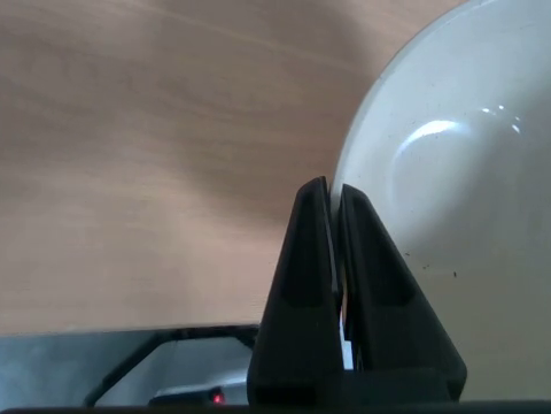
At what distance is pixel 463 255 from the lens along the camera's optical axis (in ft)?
0.584

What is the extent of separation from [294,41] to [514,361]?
0.632ft

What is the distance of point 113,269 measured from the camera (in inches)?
6.56

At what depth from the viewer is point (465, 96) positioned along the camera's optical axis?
0.160m

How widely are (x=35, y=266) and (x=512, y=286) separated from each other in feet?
0.690

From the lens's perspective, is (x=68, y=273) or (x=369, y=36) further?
(x=369, y=36)

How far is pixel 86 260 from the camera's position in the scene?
0.163m

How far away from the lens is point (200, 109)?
0.187 metres

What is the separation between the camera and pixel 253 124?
19.8 cm

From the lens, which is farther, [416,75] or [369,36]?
[369,36]

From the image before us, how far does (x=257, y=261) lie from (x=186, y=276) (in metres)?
0.036

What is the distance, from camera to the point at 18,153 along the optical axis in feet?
0.514

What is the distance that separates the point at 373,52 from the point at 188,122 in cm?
12.7

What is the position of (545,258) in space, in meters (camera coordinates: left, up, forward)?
(-0.130, -0.025, 0.169)

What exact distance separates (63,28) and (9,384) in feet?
2.936

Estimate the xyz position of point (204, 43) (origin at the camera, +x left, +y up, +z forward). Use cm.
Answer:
(3.5, 8.2, 19.1)

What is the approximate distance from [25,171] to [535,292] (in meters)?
0.229

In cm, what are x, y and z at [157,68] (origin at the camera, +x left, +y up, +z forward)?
(5.5, 6.5, 18.1)

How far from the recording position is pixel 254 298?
0.191 meters

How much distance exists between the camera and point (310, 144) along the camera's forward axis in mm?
211
